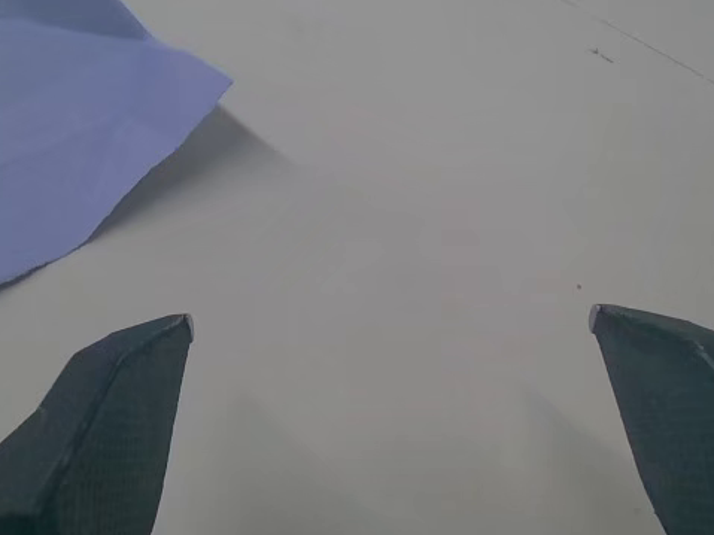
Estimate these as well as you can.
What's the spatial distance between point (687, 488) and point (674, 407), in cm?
About 1.0 centimeters, straight-line.
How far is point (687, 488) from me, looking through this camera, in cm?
I'd estimate 7.5 centimeters.
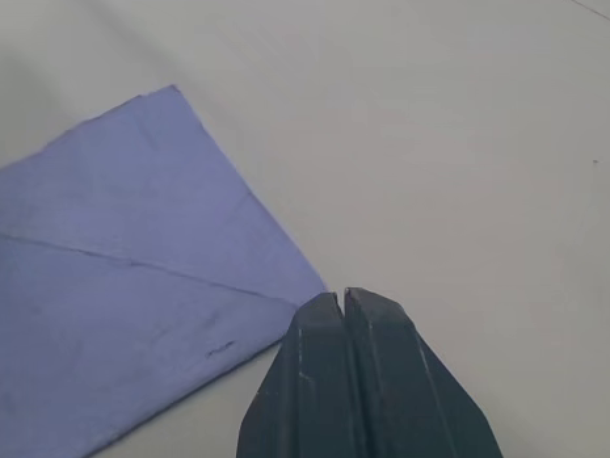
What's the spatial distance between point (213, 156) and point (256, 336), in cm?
About 5.3 centimeters, straight-line.
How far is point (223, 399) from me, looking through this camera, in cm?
I'd estimate 9.2 centimeters.
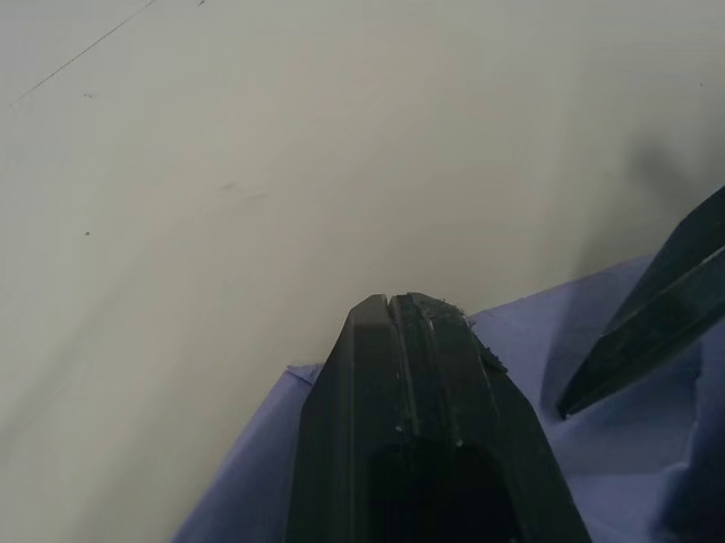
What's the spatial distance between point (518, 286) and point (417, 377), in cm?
About 5.1 centimeters, straight-line.
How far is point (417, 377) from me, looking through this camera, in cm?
I'd estimate 6.2 centimeters.
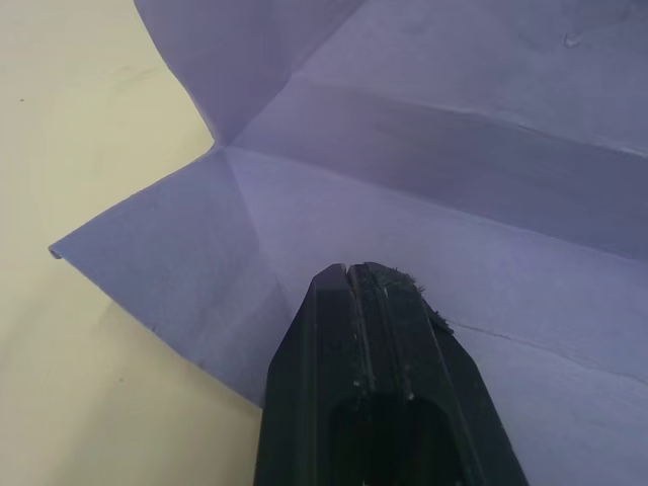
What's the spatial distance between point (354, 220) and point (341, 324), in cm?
About 5.5 centimeters, straight-line.
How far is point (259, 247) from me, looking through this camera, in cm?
I'd estimate 10.5 centimeters.
